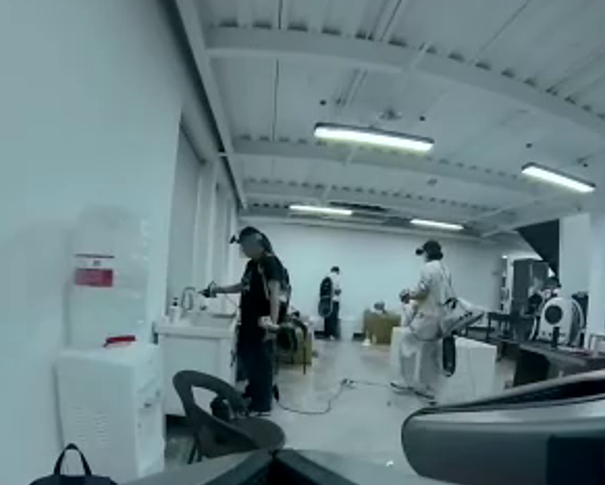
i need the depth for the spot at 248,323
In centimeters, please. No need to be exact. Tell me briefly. The spot at 248,323 sits 242 centimeters from the camera.
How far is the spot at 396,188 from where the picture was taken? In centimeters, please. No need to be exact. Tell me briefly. The spot at 396,188 sits 442 centimeters from the camera.
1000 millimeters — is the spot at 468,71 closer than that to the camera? No.
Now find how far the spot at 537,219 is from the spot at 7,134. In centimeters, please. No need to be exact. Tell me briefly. Measured point to point, the spot at 7,134 and the spot at 537,219 are 583 centimeters apart.
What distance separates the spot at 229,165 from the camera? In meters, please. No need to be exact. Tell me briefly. Seen from the camera, the spot at 229,165 lies at a depth of 4.05 meters.
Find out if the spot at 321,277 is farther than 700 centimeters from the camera No.
